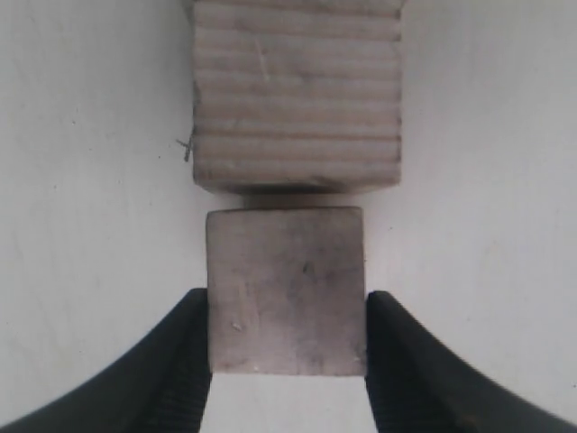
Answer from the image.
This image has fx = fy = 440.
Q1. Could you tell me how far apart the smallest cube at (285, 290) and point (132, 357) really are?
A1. It's about 39 millimetres.

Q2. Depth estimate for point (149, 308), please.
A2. Maybe 151 millimetres.

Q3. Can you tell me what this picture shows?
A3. A plain brownish square block sits between two dark gripper fingers on a pale surface, right next to a ridged brownish block-like object.

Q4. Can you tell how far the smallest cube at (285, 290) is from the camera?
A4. The smallest cube at (285, 290) sits about 109 millimetres away.

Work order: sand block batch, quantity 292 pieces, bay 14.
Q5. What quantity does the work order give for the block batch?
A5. The work order gives a quantity of 292 pieces.

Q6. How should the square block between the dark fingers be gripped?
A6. By its two opposite sides, gently.

